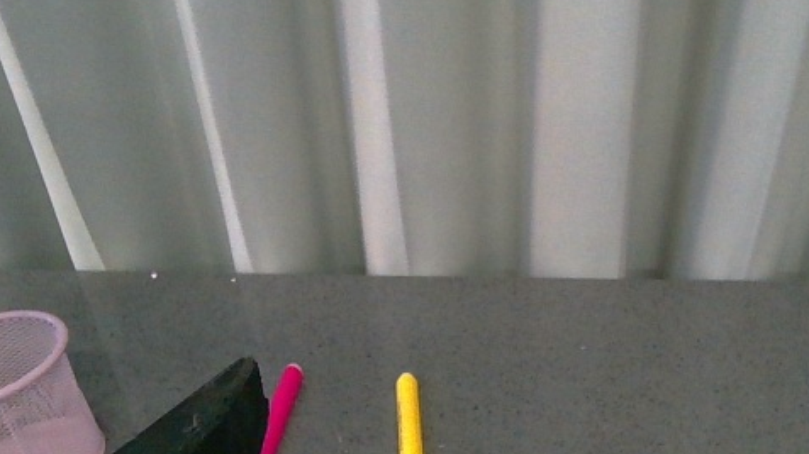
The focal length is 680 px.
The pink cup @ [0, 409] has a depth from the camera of 37.6 cm.
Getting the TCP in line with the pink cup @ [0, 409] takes 27.6 cm left and 20.6 cm down.
